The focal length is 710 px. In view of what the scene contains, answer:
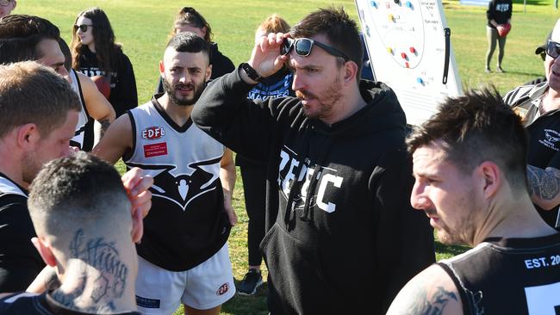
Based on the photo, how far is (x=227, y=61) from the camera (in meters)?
7.70

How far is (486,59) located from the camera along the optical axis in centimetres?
2064

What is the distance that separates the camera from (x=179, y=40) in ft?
16.9

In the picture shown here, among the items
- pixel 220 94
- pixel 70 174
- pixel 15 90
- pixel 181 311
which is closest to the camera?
pixel 70 174

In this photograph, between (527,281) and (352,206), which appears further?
(352,206)

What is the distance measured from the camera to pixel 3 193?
9.45 feet

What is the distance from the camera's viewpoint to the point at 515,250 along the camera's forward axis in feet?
7.99

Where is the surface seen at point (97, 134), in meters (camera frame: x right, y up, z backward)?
(-1.48, 0.19, -5.82)

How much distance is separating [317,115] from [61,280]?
6.06ft

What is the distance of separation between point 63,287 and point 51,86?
1.26m

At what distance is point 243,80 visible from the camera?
3.94 m

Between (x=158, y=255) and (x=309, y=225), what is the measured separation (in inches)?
59.3

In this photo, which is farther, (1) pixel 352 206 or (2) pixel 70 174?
(1) pixel 352 206

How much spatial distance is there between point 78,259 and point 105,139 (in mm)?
2592

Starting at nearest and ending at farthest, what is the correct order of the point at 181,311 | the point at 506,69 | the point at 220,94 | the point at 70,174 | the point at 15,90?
1. the point at 70,174
2. the point at 15,90
3. the point at 220,94
4. the point at 181,311
5. the point at 506,69

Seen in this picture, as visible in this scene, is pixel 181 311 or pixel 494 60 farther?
pixel 494 60

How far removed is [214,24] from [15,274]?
91.8 ft

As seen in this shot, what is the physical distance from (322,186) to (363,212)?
0.81 ft

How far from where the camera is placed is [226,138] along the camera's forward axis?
13.5ft

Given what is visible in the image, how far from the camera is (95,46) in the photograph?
26.5 ft

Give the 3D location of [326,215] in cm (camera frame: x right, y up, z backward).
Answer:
(23, -29, -356)

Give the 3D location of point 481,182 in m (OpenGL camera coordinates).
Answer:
(0.72, -0.09, -2.57)

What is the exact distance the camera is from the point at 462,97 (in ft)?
9.29
